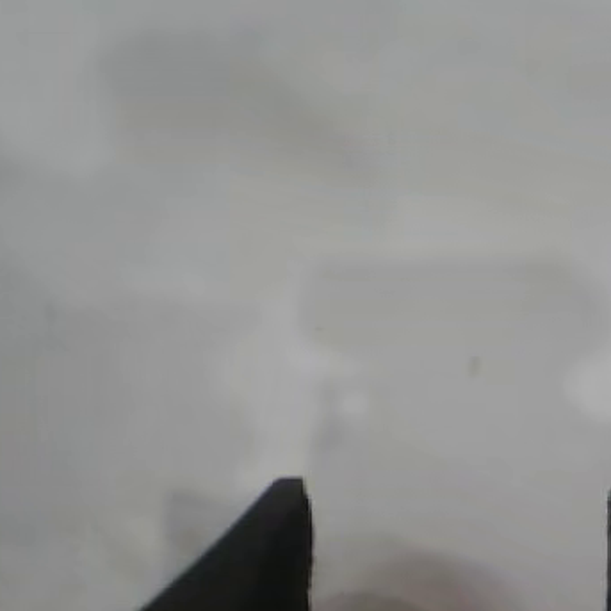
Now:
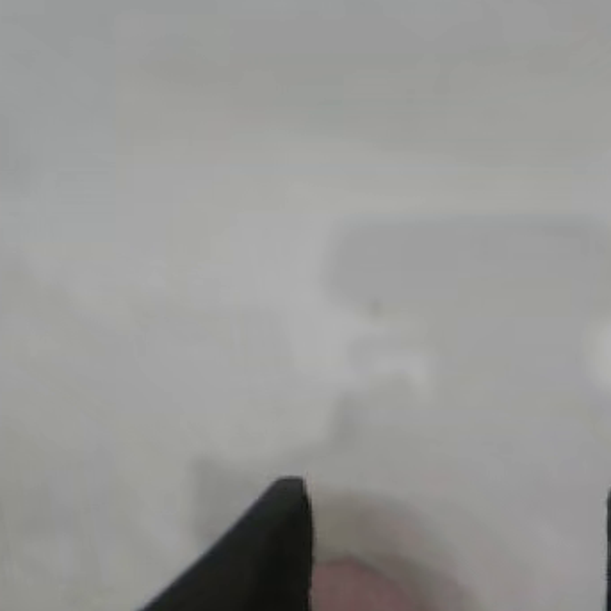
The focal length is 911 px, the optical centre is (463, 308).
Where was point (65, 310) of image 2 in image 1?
[165, 350]
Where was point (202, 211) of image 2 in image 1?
[313, 260]
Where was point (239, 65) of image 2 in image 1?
[361, 118]
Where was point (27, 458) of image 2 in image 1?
[113, 499]
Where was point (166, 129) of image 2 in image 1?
[283, 176]
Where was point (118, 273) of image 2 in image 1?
[223, 316]
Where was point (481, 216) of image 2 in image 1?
[593, 286]
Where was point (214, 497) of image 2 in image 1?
hidden
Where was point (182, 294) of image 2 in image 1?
[286, 342]
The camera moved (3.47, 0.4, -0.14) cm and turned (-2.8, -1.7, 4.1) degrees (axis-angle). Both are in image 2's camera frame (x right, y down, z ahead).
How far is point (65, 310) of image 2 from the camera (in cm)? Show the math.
In image 1: (165, 350)
Lens distortion: small
With the camera's turn undone = (165, 350) rotated by (2.8, 1.7, -4.1) degrees = (197, 325)
Disparity in x = 197 - 65 = 132 px
Pixels from centre = 197 - 463 = -266 px
Depth = (focal length × move right - pixels from centre × move ahead) / disparity = (911 × 3.47 - (-266) × (-0.14)) / 132 = (3161.17 - 37.24) / 132 = 3123.93 / 132 = 23.7 cm
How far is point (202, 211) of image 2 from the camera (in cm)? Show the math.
In image 1: (313, 260)
Lens distortion: small
With the camera's turn undone = (313, 260) rotated by (2.8, 1.7, -4.1) degrees = (336, 225)
Disparity in x = 336 - 202 = 134 px
Pixels from centre = 336 - 463 = -127 px
Depth = (focal length × move right - pixels from centre × move ahead) / disparity = (911 × 3.47 - (-127) × (-0.14)) / 134 = (3161.17 - 17.78) / 134 = 3143.39 / 134 = 23.5 cm
